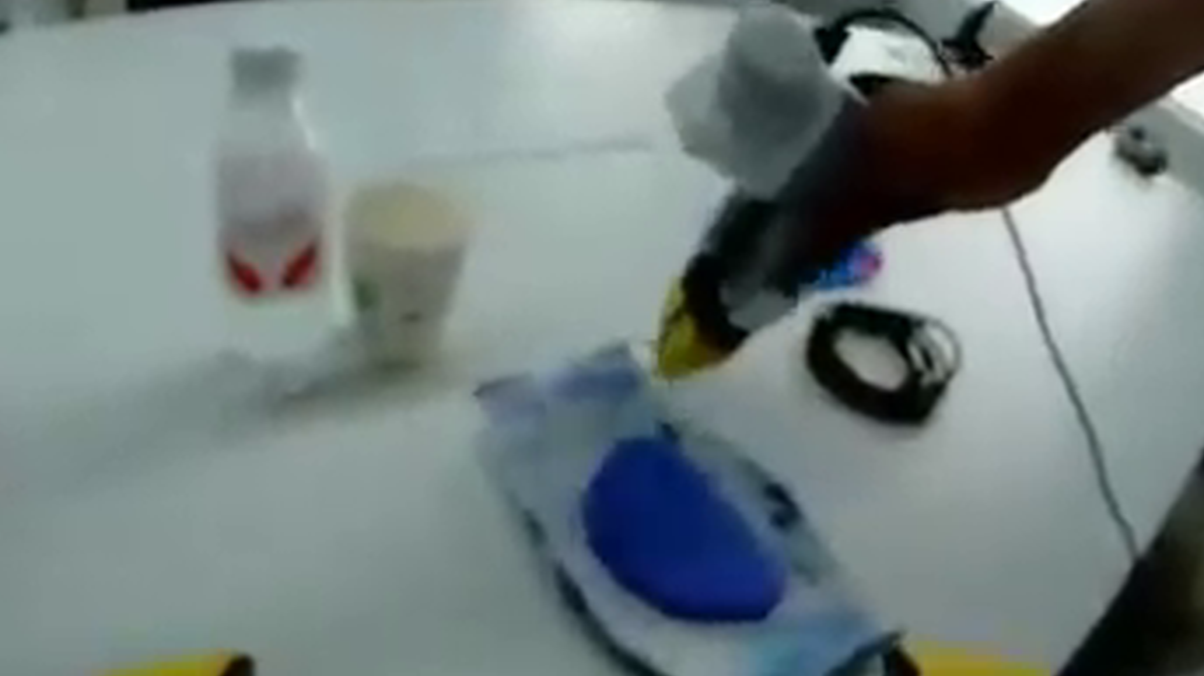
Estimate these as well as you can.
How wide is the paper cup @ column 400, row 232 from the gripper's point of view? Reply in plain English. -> Maybe 5.3 cm.
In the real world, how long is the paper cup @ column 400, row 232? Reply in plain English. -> It measures roughly 9.7 cm.
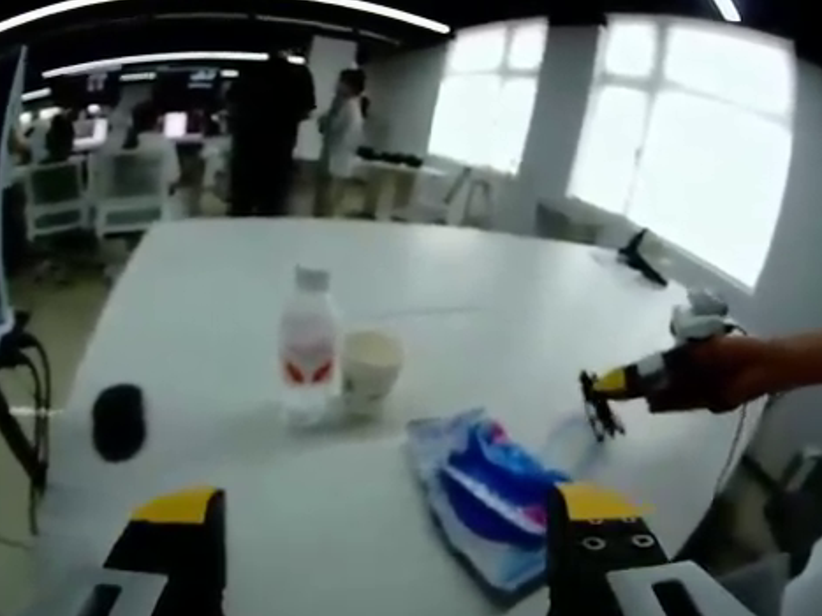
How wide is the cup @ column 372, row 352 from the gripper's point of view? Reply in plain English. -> Maybe 5.7 cm.
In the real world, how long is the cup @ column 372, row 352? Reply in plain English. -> It measures roughly 9.4 cm.
